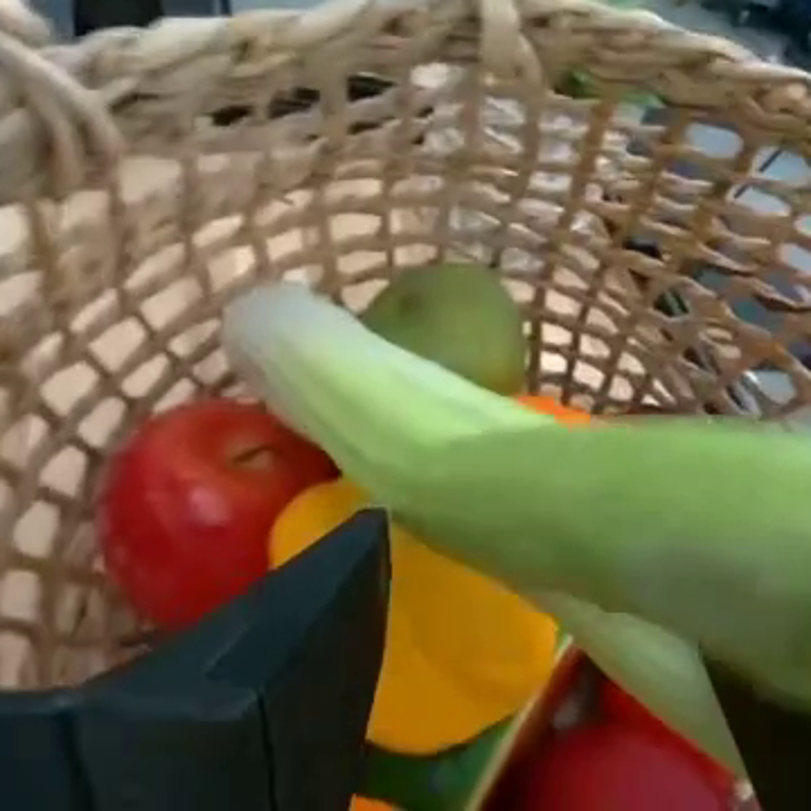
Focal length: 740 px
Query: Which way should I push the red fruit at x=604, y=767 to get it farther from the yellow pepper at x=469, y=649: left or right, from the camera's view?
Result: right
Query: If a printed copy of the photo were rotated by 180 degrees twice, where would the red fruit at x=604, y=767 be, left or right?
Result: right
